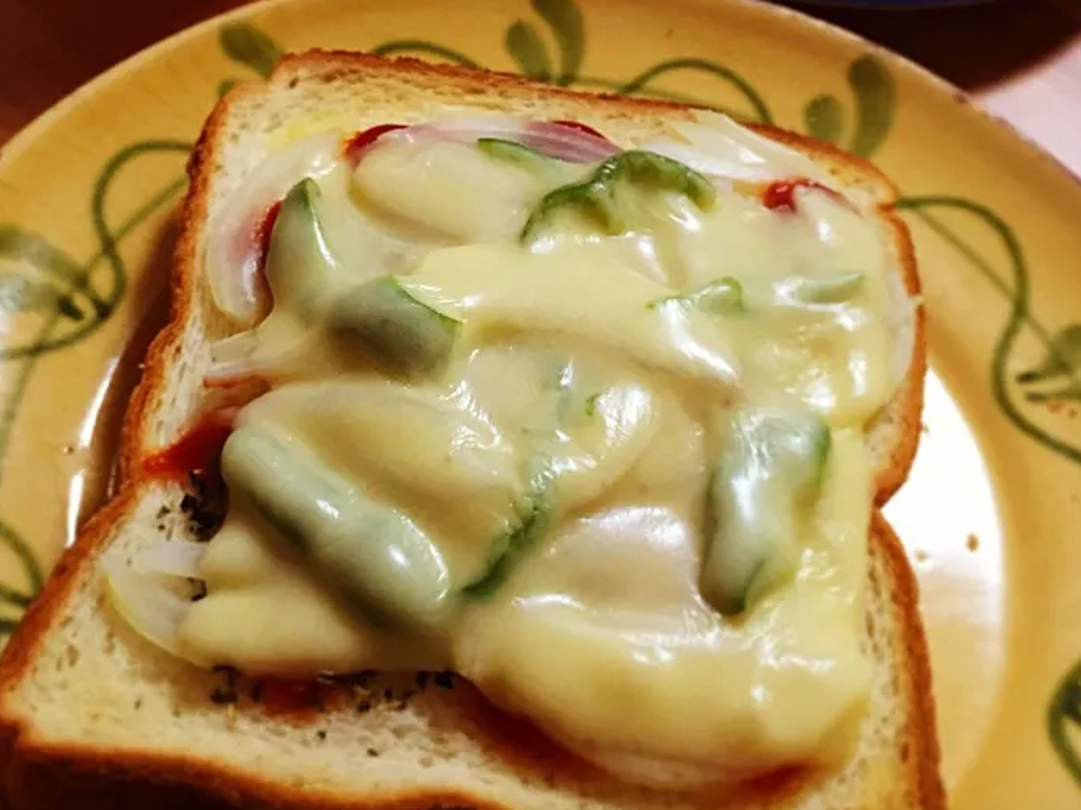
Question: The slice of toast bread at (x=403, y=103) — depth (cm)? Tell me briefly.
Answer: The camera sees the slice of toast bread at (x=403, y=103) at a depth of 35.6 centimetres.

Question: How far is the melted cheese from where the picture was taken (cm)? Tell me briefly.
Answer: The distance between the lens and the melted cheese is 29.6 centimetres.

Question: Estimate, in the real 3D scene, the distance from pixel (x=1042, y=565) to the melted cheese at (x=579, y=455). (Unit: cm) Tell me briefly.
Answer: The estimated distance from the melted cheese at (x=579, y=455) to pixel (x=1042, y=565) is 7.7 centimetres.

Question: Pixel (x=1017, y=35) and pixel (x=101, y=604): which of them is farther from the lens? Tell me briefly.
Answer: When pixel (x=1017, y=35) and pixel (x=101, y=604) are compared by camera distance, the farther is pixel (x=1017, y=35).

